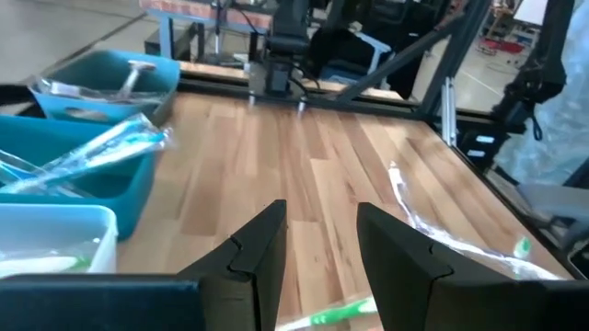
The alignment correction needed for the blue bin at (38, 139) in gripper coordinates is 31 centimeters to the left and 3 centimeters down.
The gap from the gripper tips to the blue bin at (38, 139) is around 39 centimeters.
